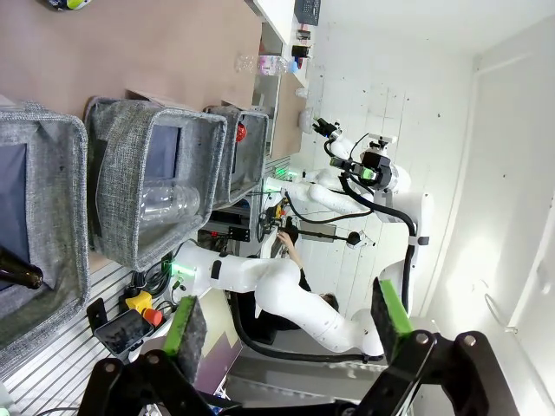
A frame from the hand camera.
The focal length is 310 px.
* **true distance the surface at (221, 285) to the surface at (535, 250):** 204.9 centimeters.
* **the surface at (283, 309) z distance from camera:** 83.1 centimeters.
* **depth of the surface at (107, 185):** 34.6 centimeters.
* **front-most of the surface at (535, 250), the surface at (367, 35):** The surface at (535, 250).
